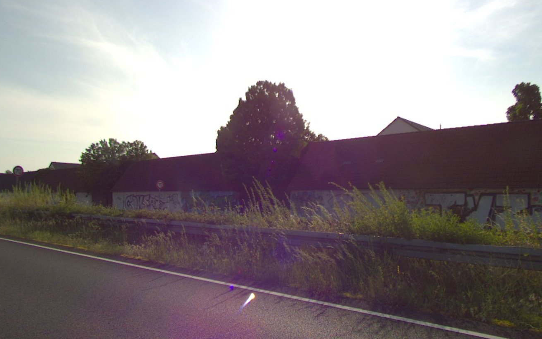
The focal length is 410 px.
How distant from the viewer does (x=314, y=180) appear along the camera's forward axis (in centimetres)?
3266

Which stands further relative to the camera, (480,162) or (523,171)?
(480,162)

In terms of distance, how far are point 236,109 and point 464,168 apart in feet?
59.1

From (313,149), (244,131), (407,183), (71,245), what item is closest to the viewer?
(71,245)

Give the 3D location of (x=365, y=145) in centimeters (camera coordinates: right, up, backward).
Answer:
(733, 183, -3228)

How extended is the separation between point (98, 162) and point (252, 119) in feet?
98.1

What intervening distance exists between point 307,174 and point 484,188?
13.4m

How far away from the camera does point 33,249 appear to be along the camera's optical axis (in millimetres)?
10933

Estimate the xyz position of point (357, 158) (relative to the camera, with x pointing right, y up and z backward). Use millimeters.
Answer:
(6561, 823, -31819)

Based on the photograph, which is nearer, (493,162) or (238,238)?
(238,238)

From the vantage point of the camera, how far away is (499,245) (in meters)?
6.42

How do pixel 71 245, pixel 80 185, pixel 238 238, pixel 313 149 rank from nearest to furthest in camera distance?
pixel 238 238, pixel 71 245, pixel 313 149, pixel 80 185

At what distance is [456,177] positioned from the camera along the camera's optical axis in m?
25.5

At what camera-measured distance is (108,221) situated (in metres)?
13.6

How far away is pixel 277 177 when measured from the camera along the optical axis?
38.2 meters

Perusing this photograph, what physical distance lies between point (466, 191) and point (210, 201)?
23444mm

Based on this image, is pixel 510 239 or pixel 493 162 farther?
pixel 493 162

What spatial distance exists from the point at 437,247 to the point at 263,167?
25.7 metres

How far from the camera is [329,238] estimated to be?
7.85 metres

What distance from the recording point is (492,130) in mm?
26742

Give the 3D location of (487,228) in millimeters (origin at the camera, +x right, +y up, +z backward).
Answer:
(3357, -901, -6469)

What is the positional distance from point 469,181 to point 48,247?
22517 mm

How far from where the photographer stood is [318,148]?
35335mm
